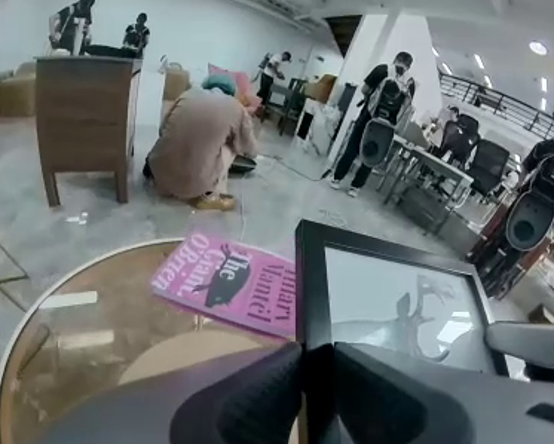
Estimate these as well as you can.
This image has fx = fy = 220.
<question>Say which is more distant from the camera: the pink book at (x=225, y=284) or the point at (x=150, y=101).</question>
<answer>point at (x=150, y=101)</answer>
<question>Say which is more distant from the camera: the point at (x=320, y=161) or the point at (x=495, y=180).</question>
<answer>point at (x=320, y=161)</answer>
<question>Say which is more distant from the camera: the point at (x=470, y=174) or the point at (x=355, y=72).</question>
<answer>point at (x=355, y=72)</answer>
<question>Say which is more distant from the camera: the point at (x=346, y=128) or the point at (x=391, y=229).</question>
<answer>point at (x=346, y=128)</answer>
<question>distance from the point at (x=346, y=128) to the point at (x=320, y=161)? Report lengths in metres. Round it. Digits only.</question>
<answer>0.6</answer>
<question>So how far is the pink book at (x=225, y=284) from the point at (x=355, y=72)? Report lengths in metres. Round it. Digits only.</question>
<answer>4.0</answer>
